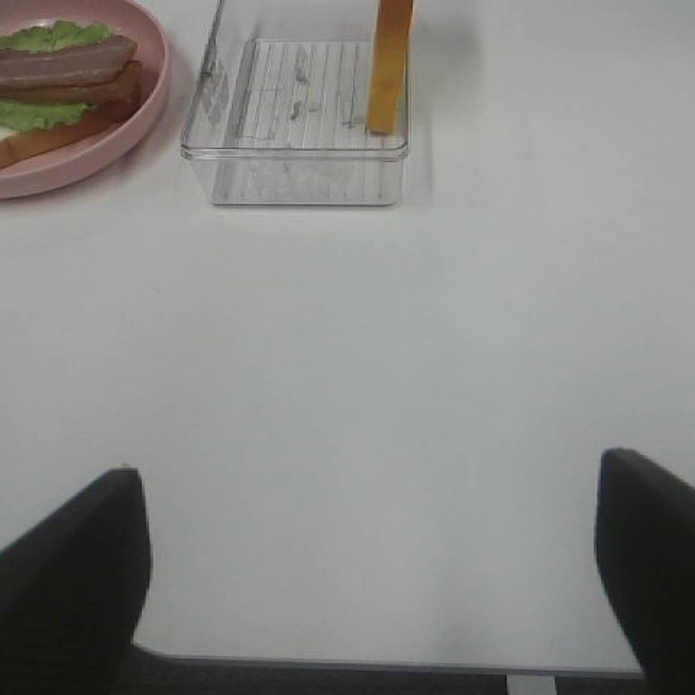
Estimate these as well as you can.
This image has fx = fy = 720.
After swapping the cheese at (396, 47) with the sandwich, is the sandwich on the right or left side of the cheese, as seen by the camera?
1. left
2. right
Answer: 2
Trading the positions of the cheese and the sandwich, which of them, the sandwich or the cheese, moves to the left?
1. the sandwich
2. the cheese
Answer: 2
